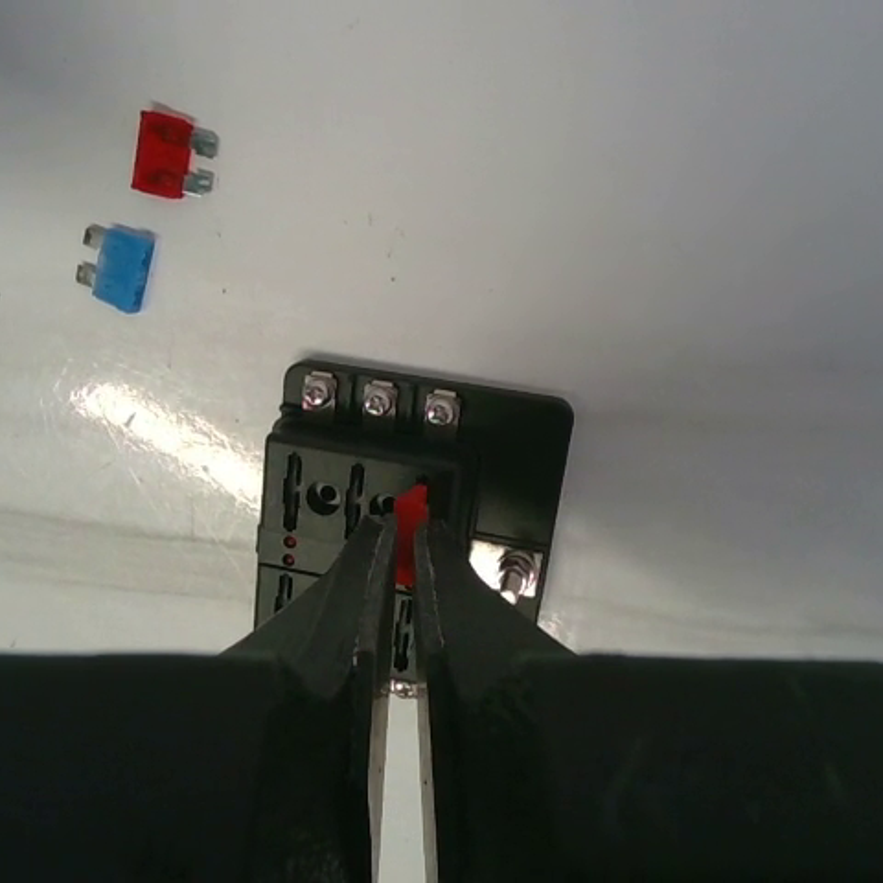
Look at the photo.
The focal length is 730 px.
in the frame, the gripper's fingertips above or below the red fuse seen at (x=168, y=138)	below
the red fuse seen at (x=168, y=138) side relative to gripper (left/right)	left
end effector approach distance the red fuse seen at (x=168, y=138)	0.085 meters
